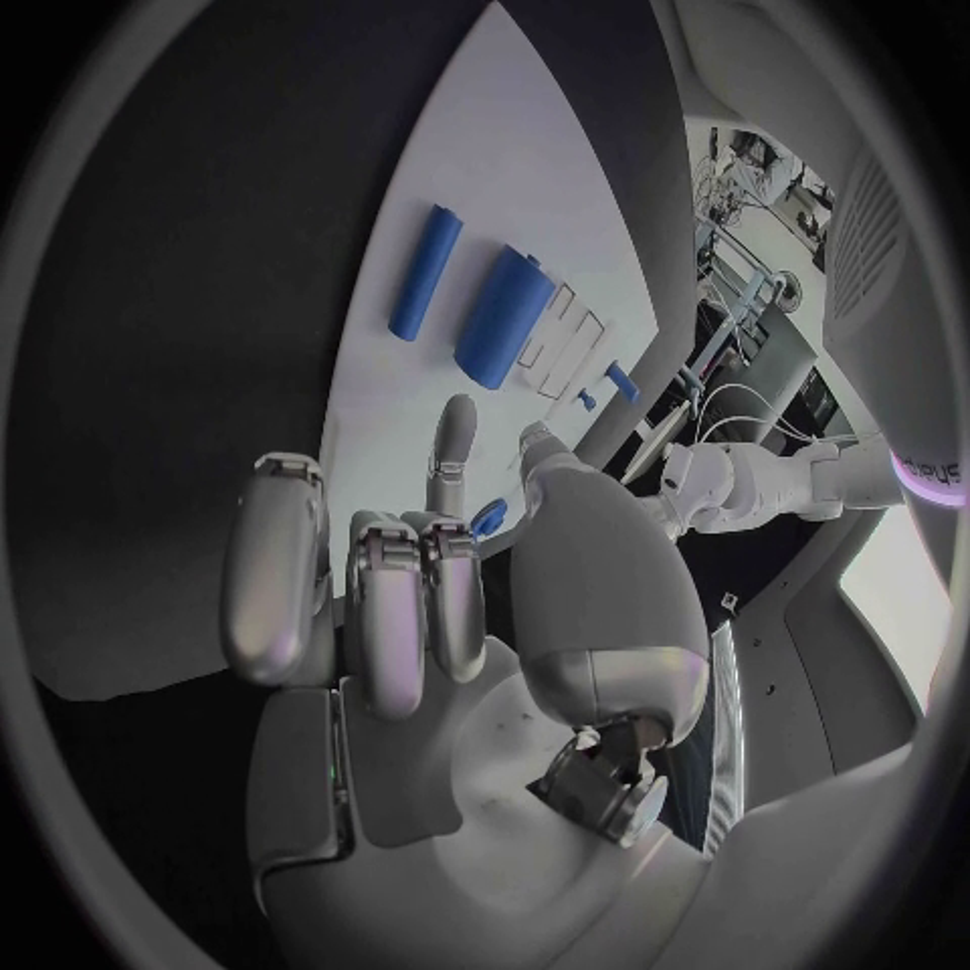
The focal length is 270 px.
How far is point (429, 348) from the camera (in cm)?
14.5
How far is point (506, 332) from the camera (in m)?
0.131
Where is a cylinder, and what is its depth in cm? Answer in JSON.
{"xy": [502, 316], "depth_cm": 12.6}
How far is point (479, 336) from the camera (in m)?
0.134
